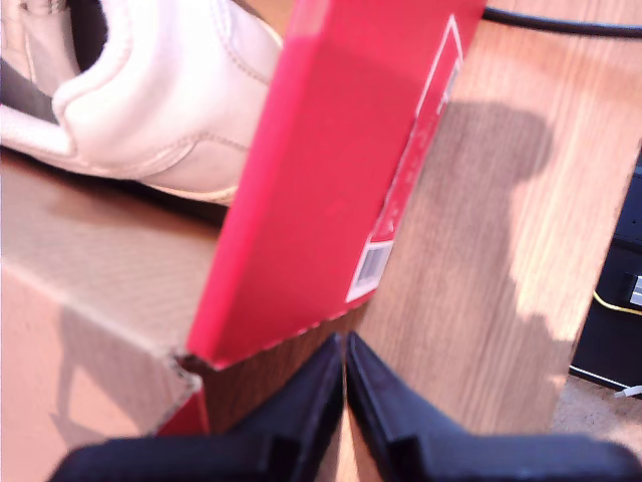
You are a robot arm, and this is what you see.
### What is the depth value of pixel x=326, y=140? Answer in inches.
About 3.2in.

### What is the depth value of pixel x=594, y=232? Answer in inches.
About 6.2in.

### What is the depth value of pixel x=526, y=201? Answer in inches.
About 6.5in.

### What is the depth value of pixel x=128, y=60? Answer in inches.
About 4.3in.

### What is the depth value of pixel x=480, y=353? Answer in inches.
About 6.7in.

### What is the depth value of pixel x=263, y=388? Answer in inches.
About 8.0in.

